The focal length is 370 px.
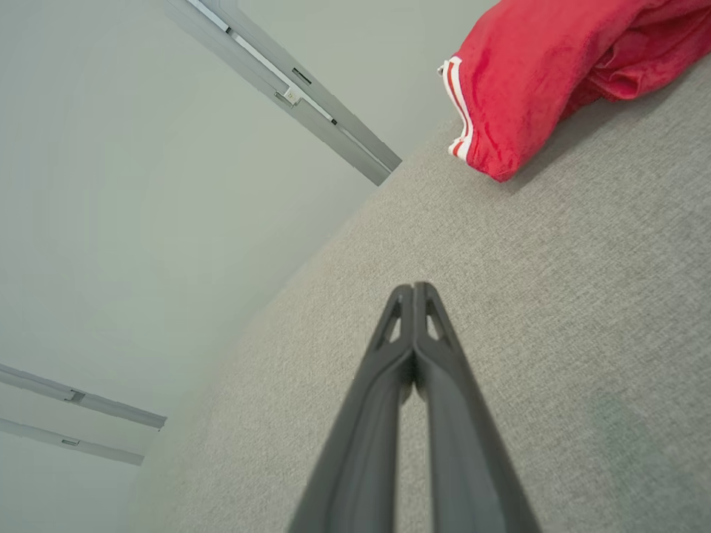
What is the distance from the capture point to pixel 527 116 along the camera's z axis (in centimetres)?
19.8

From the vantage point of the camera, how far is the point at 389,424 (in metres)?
0.066

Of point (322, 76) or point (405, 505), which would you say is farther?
point (322, 76)

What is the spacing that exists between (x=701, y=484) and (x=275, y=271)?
82.7 cm

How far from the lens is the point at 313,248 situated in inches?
33.00

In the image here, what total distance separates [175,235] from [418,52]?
601mm

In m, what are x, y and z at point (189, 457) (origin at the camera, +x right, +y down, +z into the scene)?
(-0.186, 0.216, 0.429)

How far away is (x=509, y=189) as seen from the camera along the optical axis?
23.3 centimetres

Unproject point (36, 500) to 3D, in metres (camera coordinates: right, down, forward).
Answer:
(-0.779, 0.572, 0.928)

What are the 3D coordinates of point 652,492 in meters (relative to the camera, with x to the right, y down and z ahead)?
(0.101, 0.077, 0.109)

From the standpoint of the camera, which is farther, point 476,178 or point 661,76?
point 476,178

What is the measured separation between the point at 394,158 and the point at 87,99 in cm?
53.8

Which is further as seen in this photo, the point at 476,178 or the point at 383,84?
the point at 383,84

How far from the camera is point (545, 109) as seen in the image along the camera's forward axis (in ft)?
0.627

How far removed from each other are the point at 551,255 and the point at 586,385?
0.069 metres

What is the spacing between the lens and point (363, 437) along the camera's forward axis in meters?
0.062

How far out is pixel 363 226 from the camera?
0.391 meters

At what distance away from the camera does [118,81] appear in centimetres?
63.4

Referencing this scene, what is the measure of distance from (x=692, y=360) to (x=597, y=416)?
4.0cm

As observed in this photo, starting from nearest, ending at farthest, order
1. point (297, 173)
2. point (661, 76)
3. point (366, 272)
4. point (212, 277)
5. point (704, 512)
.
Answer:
point (704, 512) < point (661, 76) < point (366, 272) < point (297, 173) < point (212, 277)

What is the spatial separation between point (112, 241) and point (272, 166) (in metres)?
0.378

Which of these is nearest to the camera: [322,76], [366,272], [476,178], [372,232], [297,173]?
[476,178]

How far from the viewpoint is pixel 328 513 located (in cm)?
5.2
